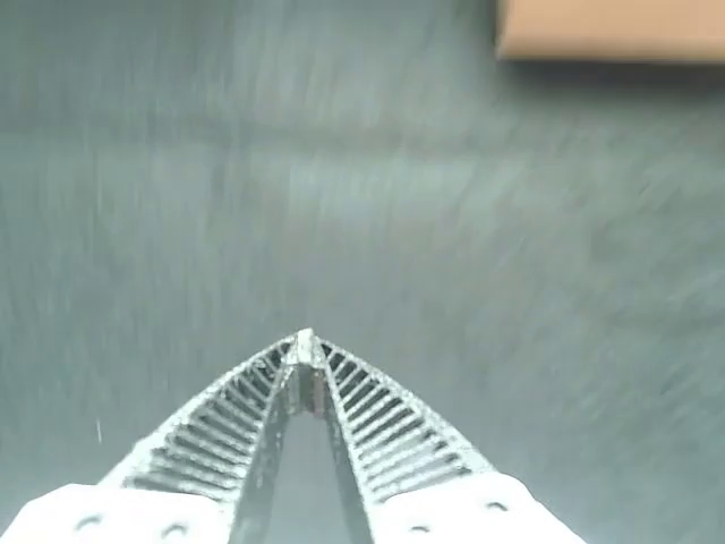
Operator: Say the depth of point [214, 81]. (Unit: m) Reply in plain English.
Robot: Relative to the camera, point [214, 81] sits at a depth of 0.196 m.
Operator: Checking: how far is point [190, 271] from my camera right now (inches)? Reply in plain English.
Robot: Measured from the camera, point [190, 271] is 7.1 in away.
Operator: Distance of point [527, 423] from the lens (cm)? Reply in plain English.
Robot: Looking through the camera, point [527, 423] is about 15.9 cm away.
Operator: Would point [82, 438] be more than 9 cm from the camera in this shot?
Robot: yes
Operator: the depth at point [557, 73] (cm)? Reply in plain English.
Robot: Relative to the camera, point [557, 73] sits at a depth of 18.4 cm.
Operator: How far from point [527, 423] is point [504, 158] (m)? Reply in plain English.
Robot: Straight-line distance, point [504, 158] to point [527, 423]: 0.089 m.
